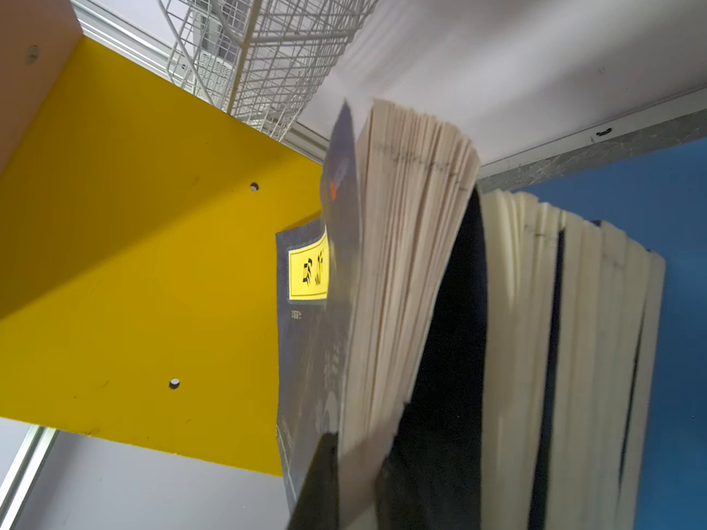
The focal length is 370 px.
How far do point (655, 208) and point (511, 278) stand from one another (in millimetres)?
94

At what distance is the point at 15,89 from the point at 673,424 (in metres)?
0.303

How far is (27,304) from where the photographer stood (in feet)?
0.656

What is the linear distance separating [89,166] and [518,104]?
0.394 m

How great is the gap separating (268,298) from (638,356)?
20.1 centimetres

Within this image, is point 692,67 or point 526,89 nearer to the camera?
point 692,67

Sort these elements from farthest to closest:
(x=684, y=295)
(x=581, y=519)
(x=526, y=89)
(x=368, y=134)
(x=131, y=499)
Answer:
(x=131, y=499)
(x=526, y=89)
(x=684, y=295)
(x=581, y=519)
(x=368, y=134)

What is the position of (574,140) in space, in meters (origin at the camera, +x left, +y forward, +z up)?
(-0.235, 0.383, 0.125)

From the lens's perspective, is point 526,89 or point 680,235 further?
point 526,89

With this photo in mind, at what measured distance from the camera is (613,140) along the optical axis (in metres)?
0.335

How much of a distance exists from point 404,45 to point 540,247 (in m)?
0.352

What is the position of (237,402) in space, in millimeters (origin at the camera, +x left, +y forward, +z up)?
(75, 240, -82)

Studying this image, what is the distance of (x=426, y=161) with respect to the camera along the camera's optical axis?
7.5cm

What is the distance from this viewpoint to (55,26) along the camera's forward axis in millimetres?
187

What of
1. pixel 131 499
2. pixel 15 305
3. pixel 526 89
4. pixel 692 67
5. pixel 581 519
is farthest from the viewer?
pixel 131 499

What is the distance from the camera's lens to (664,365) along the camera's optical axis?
0.398ft

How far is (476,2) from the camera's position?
0.303 meters

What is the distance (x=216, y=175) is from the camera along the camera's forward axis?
0.797 ft

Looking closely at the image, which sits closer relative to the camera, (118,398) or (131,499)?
(118,398)

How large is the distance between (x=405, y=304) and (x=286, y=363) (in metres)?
0.172

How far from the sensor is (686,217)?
0.129m

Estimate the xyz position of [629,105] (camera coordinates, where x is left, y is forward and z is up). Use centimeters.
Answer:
(-26.0, 33.9, 14.2)

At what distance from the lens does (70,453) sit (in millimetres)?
507
